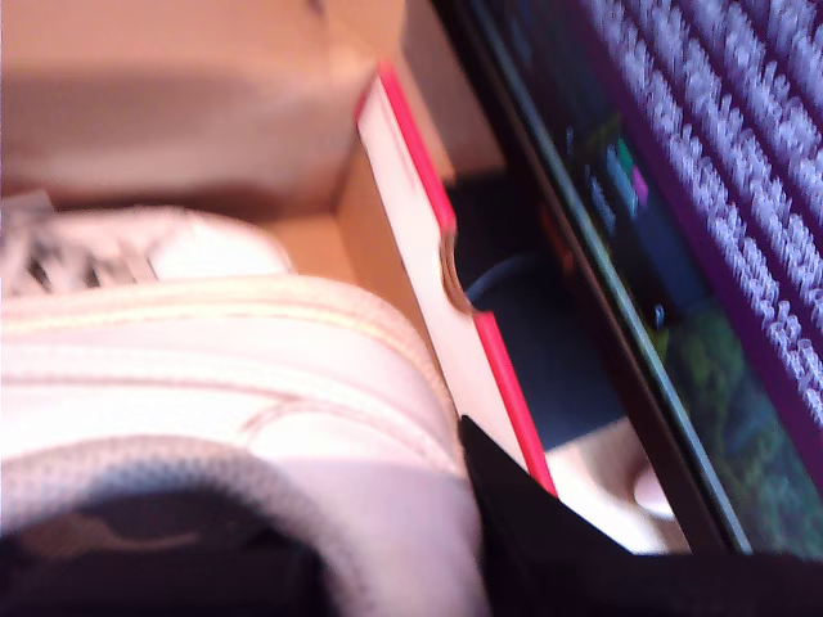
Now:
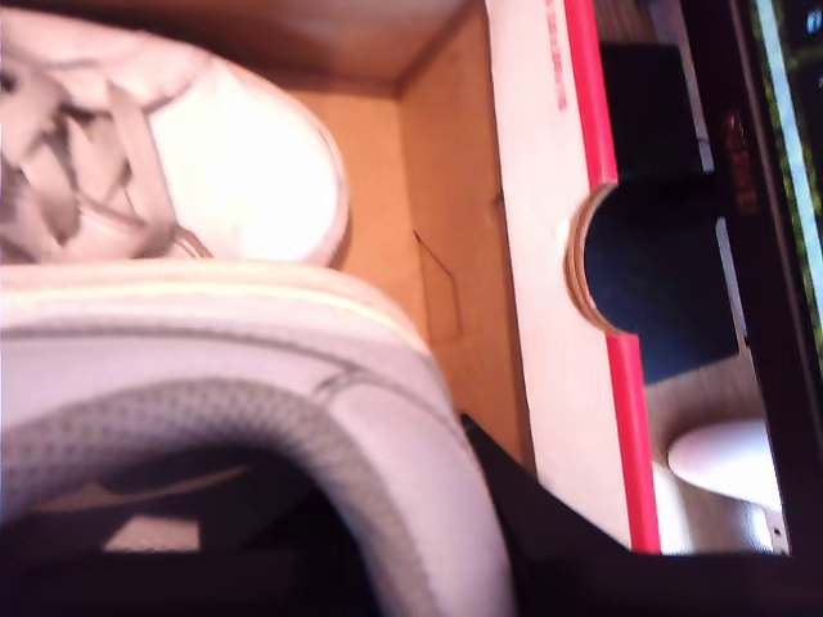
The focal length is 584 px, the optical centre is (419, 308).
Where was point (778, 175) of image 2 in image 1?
[580, 237]
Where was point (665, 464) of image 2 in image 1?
[633, 501]
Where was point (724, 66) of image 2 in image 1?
[531, 173]
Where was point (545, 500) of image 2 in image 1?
on the gripper
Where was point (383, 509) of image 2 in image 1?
moved
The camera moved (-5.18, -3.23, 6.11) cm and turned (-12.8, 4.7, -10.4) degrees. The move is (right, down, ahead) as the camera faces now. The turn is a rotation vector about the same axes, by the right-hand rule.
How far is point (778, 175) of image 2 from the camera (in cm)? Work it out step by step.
Same point in image 1: (580, 237)
Lens distortion: small
Without the rotation = (580, 237) rotated by (12.8, -4.7, 10.4) degrees = (558, 130)
Parallax in x = 558 − 778 = -220 px
Pixels from centre = 558 − 419 = 139 px
Depth = (focal length × move right − pixels from centre × move ahead) / parallax = (584 × (-5.18) − 139 × 6.11) / (-220) = (-3025.12 − 849.29) / (-220) = -3874.41 / (-220) = 17.6 cm
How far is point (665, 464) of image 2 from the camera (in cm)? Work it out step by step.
Same point in image 1: (633, 501)
Lens distortion: small
Without the rotation = (633, 501) rotated by (12.8, -4.7, 10.4) degrees = (547, 390)
Parallax in x = 547 − 665 = -118 px
Pixels from centre = 547 − 419 = 128 px
Depth = (focal length × move right − pixels from centre × move ahead) / parallax = (584 × (-5.18) − 128 × 6.11) / (-118) = (-3025.12 − 782.08) / (-118) = -3807.2 / (-118) = 32.3 cm
